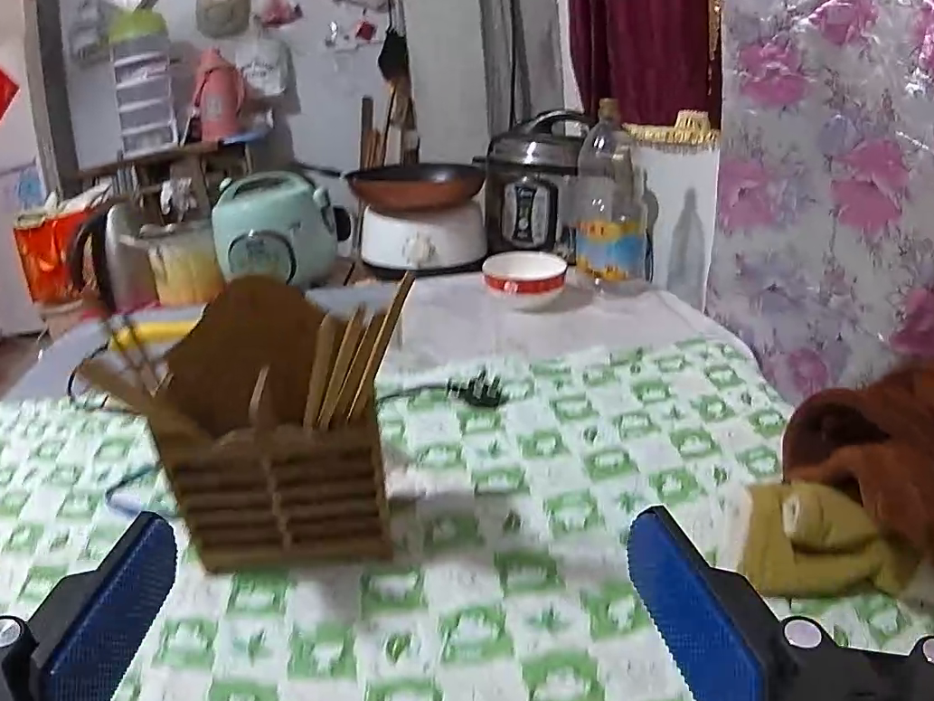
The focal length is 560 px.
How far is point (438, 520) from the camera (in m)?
0.404
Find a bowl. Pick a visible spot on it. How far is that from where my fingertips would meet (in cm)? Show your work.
Where the fingertips would meet: pixel (407, 512), depth ~ 12.9 cm
Bowl: pixel (524, 279), depth ~ 73.0 cm
Forward = object depth - fingertip depth = 73.0 - 12.9 = 60.1 cm
Right of the fingertips ~ 16.2 cm
Down from the fingertips ~ -14.3 cm
Distance = sqrt(forward**2 + right**2 + down**2) = sqrt(60.1**2 + 16.2**2 + (-14.3)**2) = 63.9 cm
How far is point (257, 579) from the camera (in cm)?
36.5
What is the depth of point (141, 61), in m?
1.759
